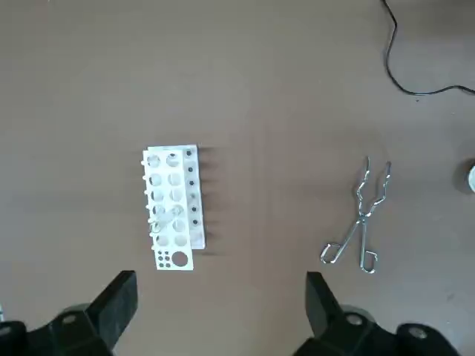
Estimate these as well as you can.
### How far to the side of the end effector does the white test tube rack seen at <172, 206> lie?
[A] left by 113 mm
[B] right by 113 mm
A

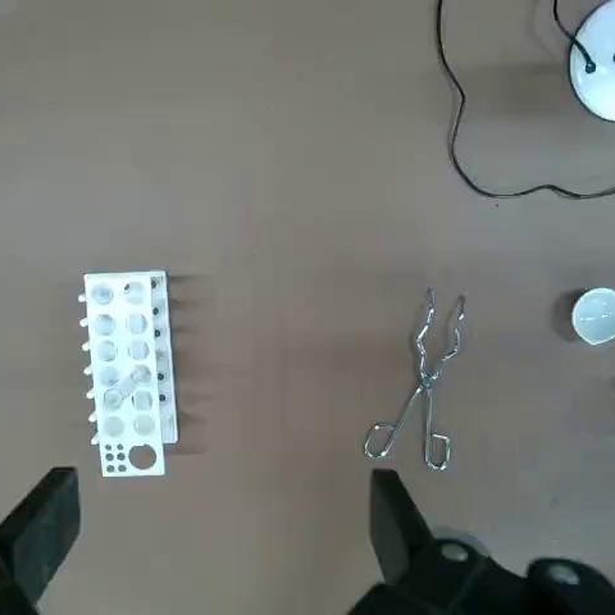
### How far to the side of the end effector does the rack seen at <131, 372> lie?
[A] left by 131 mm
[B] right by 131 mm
A

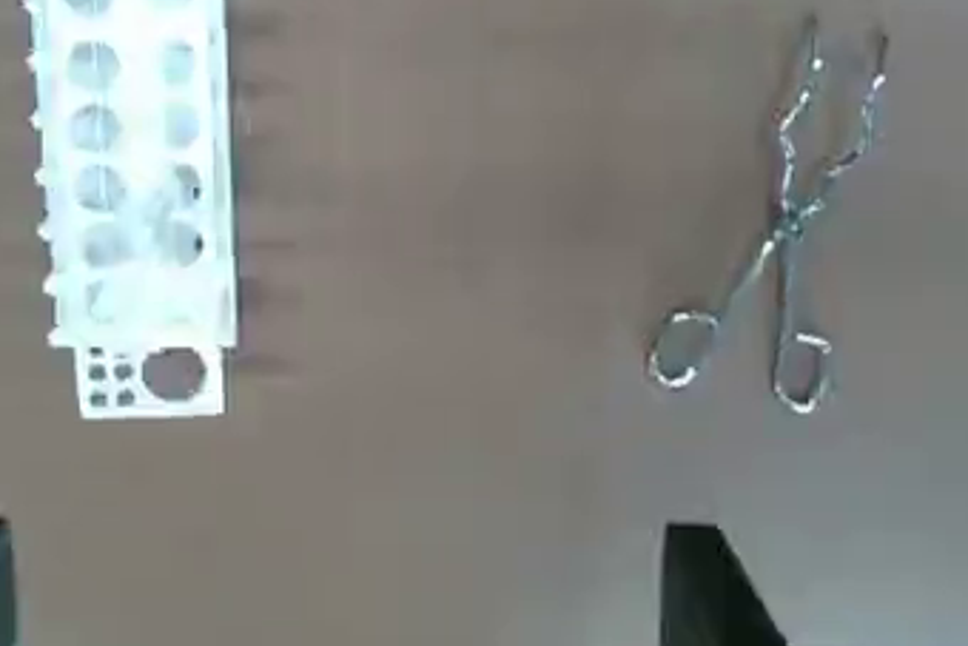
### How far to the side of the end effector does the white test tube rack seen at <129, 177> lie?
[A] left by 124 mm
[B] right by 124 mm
A

